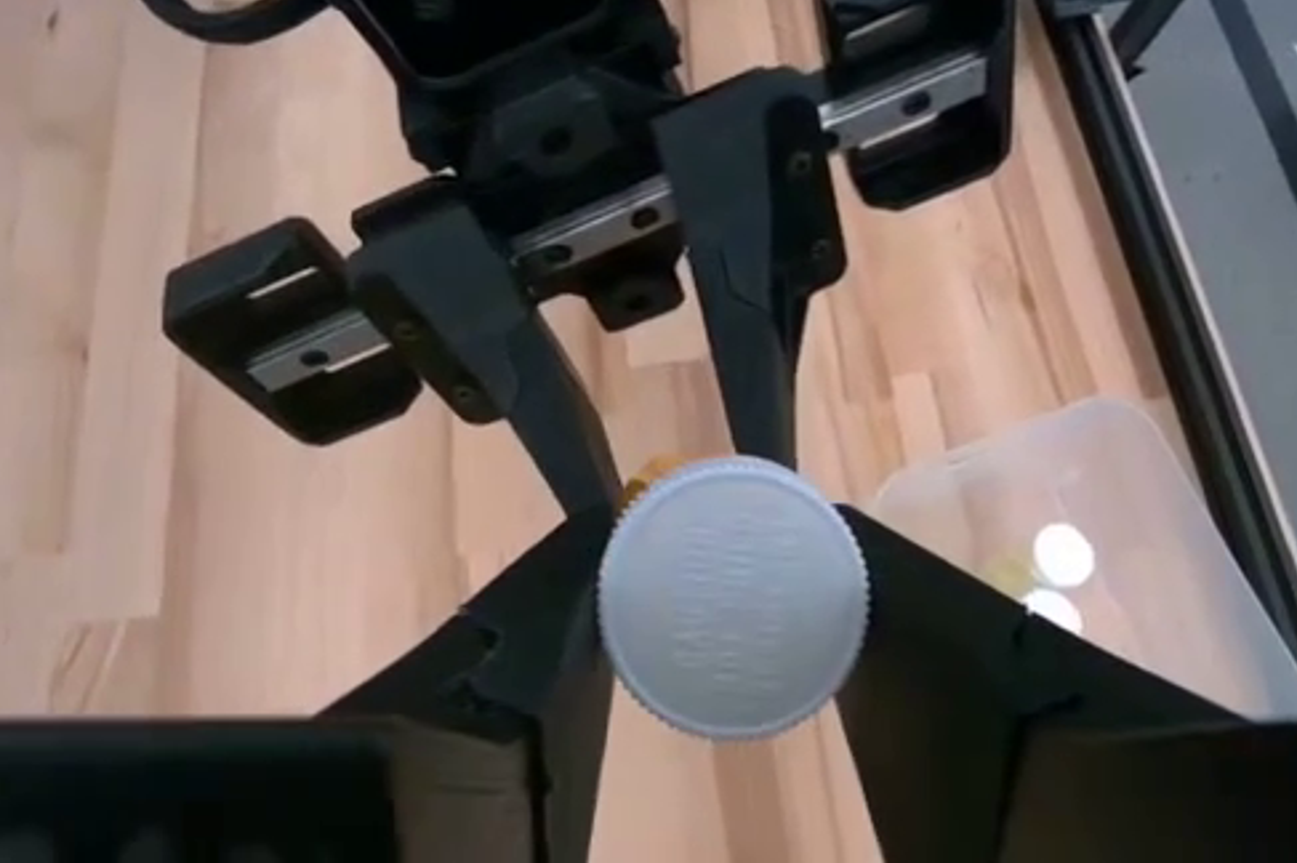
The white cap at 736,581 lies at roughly 8 cm from the camera.
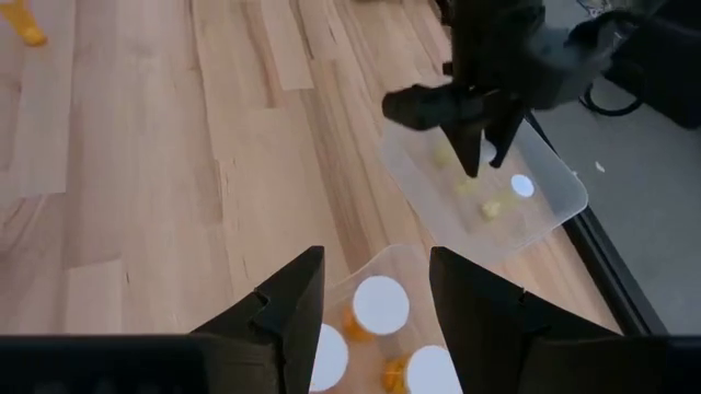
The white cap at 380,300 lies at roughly 28 cm from the camera.
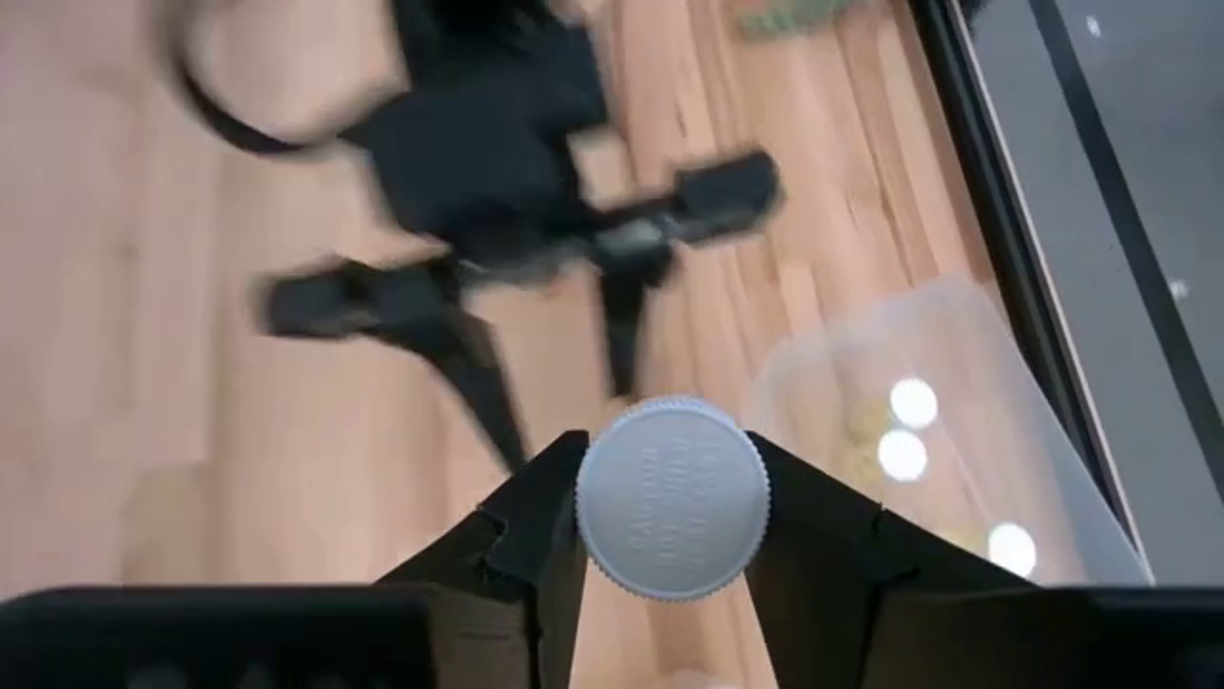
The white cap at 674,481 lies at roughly 8 cm from the camera.
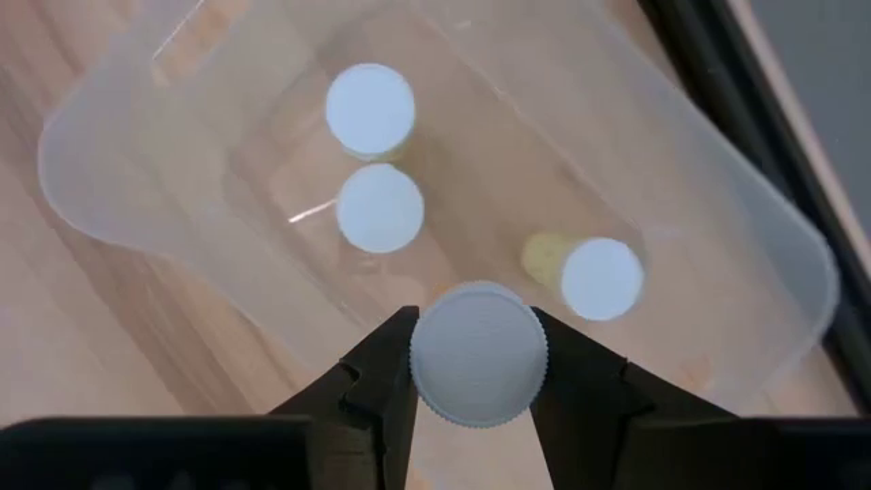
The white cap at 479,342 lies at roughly 8 cm from the camera.
